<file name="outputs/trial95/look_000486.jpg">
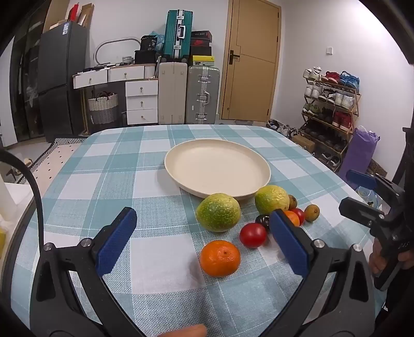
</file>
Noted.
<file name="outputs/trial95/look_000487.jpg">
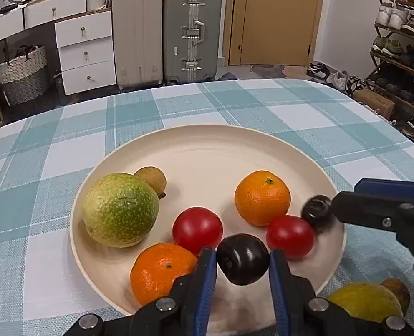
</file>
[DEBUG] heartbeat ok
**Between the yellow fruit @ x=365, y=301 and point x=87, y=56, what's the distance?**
I'd say 1.94 metres.

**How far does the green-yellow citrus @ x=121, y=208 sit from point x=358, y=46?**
Close to 2.69 metres.

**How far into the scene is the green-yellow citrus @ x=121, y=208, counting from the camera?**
It's 0.17 metres away.

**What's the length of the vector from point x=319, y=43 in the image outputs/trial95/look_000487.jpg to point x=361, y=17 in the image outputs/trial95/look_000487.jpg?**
Straight line: 0.74 metres.

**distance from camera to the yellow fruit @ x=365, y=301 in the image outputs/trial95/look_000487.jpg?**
Depth: 0.10 metres.

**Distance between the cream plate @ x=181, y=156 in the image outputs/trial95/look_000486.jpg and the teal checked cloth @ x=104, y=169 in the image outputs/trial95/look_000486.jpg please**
About 0.20 metres, straight-line.

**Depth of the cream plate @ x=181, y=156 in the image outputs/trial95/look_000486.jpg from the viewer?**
It's roughly 0.39 metres from the lens.

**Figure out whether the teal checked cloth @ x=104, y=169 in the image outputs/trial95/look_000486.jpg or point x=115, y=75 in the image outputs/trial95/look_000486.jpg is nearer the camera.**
The nearer one is the teal checked cloth @ x=104, y=169 in the image outputs/trial95/look_000486.jpg.

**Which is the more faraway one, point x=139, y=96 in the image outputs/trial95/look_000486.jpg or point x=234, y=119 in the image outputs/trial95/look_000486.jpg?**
I'd go with point x=234, y=119 in the image outputs/trial95/look_000486.jpg.

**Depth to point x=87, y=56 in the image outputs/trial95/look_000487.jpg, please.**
I'd say 1.56 metres.

